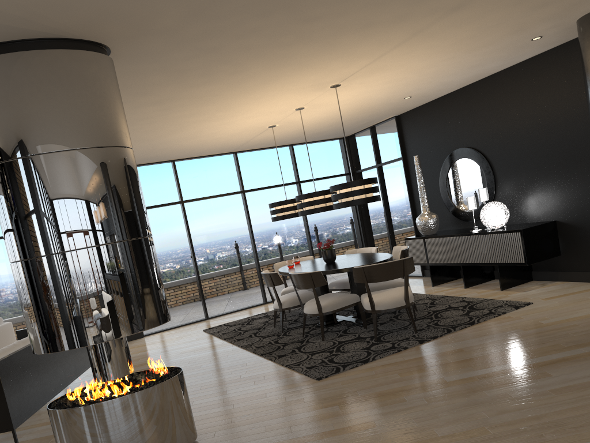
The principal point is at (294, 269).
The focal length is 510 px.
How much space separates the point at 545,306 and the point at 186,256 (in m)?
5.54

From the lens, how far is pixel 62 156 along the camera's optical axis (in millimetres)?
3045

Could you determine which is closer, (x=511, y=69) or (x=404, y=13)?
(x=404, y=13)

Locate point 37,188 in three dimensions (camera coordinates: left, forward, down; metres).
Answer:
(1.53, 3.02, -0.48)

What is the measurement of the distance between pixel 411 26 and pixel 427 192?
4313 millimetres

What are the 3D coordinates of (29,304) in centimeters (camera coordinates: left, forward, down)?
(163, 313, 21)

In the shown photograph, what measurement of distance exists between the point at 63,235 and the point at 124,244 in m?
0.35

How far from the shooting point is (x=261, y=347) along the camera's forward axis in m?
5.92

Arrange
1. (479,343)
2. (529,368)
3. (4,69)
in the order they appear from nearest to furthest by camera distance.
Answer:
1. (4,69)
2. (529,368)
3. (479,343)

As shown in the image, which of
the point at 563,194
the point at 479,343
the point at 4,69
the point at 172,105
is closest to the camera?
the point at 4,69

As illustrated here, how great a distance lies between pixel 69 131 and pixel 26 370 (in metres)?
2.47

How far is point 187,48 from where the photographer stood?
3.60m

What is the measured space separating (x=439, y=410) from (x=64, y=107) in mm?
3020

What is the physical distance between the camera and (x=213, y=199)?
28.7 feet

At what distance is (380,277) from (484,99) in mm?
3309

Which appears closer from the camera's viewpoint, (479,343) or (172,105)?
(479,343)

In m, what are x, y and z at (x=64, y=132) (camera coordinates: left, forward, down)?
(1.38, 3.05, -0.82)

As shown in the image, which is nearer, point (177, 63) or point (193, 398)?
point (177, 63)

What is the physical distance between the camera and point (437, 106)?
7567 mm

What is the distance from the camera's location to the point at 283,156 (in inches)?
366

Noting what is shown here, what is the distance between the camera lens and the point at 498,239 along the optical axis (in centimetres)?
633

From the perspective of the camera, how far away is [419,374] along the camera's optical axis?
407cm

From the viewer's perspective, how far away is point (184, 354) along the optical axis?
6.43 meters
